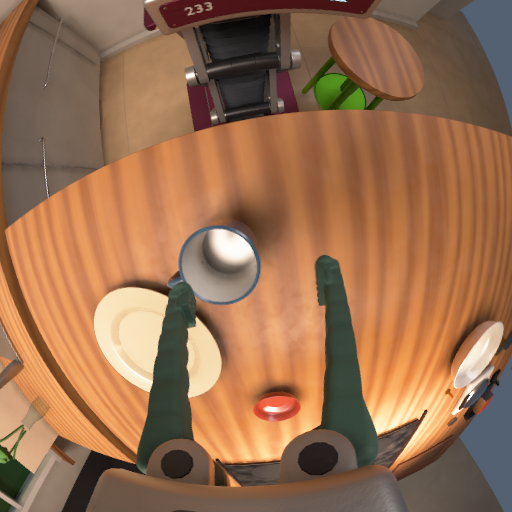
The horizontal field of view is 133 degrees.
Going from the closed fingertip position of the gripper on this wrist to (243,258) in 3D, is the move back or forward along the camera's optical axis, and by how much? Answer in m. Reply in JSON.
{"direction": "forward", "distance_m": 0.149}

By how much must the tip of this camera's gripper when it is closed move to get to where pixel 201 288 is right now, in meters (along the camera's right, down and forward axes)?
(-0.063, 0.018, 0.083)

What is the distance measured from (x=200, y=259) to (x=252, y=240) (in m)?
0.100

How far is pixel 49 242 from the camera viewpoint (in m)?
0.318

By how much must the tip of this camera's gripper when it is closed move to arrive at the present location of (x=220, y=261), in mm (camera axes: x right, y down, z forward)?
(-51, -13, 150)

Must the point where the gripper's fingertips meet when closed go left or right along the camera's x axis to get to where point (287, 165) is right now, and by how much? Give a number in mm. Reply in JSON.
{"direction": "right", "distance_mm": 46}

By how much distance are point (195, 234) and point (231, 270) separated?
117 mm

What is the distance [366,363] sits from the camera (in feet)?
1.274

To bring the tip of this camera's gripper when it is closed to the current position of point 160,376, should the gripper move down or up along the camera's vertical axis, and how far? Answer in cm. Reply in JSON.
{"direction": "down", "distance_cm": 2.8}

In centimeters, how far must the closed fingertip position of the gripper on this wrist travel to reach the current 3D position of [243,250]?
15.0

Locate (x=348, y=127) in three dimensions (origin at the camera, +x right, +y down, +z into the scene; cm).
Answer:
(14.0, -19.5, 27.5)

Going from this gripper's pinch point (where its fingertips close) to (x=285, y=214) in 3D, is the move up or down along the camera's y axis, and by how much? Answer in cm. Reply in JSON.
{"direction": "up", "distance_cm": 8.1}

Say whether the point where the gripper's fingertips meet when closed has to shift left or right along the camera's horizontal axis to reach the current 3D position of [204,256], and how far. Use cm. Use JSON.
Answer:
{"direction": "left", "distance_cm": 7.5}

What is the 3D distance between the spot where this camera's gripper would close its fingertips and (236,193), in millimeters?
173

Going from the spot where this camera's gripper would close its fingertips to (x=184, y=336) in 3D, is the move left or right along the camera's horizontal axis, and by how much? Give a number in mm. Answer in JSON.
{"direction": "left", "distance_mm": 39}

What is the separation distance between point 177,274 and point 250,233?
4.45 inches

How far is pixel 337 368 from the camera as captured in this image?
0.208 ft

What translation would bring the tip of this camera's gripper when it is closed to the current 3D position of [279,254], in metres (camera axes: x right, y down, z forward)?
(0.037, -0.023, 0.154)

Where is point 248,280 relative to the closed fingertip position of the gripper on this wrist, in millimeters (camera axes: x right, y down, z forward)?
(-7, 9, 94)

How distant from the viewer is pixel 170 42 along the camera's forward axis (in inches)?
35.79
